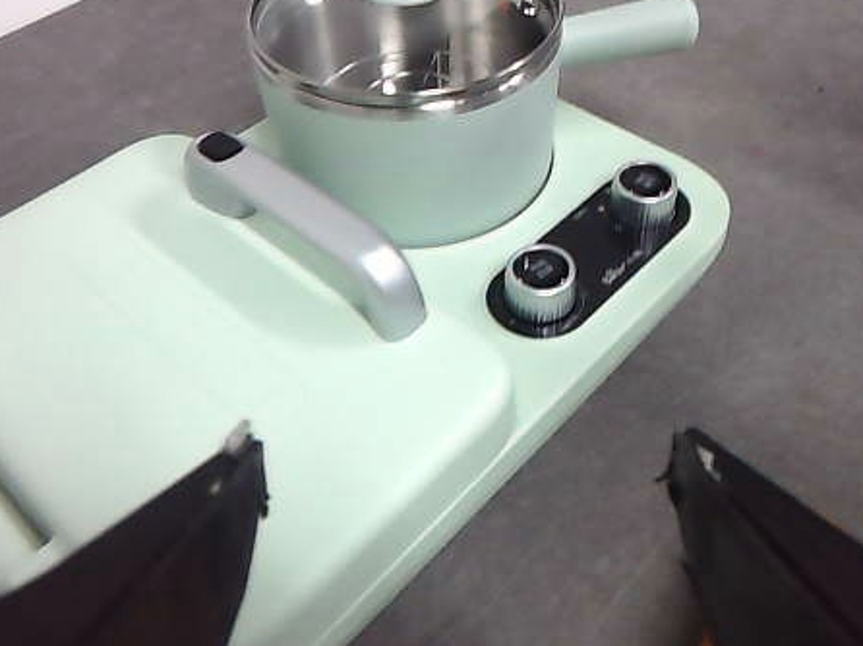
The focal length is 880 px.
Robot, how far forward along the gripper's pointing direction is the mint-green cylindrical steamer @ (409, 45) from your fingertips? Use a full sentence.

The remaining forward travel before the fingers are even with the mint-green cylindrical steamer @ (409, 45) is 13.5 in.

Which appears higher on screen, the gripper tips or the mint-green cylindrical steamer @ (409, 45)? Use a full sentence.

The mint-green cylindrical steamer @ (409, 45) is higher in the frame.

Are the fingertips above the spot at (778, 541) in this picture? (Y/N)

Y.

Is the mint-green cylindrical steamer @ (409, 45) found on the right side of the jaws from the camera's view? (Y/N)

N.

